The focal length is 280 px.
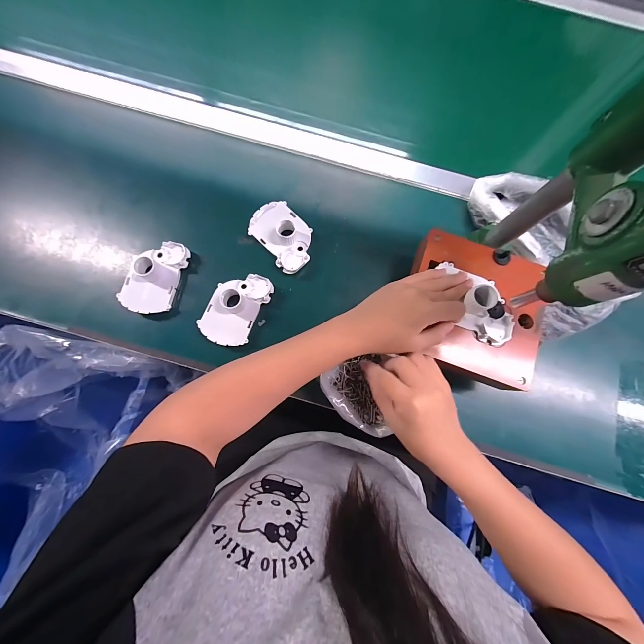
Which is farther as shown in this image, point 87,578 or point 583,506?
point 583,506

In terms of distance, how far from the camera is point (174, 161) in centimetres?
41.5

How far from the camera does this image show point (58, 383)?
47.0 cm

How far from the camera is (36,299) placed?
37.5cm

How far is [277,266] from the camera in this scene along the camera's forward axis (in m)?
0.383

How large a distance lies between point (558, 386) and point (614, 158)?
286 millimetres

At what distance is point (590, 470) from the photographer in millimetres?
351

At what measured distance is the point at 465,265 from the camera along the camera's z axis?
327mm

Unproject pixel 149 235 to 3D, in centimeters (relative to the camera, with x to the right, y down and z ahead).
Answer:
(-24.5, -12.3, 39.5)

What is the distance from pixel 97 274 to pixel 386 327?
390 mm

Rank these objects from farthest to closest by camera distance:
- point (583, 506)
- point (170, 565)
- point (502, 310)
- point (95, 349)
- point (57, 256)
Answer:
point (583, 506) → point (57, 256) → point (95, 349) → point (502, 310) → point (170, 565)

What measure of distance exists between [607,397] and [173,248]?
0.615m

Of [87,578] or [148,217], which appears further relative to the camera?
[148,217]

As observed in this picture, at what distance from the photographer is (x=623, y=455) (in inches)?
14.05

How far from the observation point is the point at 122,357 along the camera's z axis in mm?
360

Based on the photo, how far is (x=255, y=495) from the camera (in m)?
0.255

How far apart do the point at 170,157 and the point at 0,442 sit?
28.98 inches

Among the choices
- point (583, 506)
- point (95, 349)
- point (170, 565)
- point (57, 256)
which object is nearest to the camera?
point (170, 565)

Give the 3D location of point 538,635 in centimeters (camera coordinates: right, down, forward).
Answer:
(15.6, 22.6, 20.0)

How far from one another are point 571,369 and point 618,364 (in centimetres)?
6.8

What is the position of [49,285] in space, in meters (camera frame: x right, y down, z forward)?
(-0.370, -0.050, 0.377)

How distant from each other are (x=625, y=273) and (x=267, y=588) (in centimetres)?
31.4

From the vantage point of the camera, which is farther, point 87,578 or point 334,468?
point 334,468
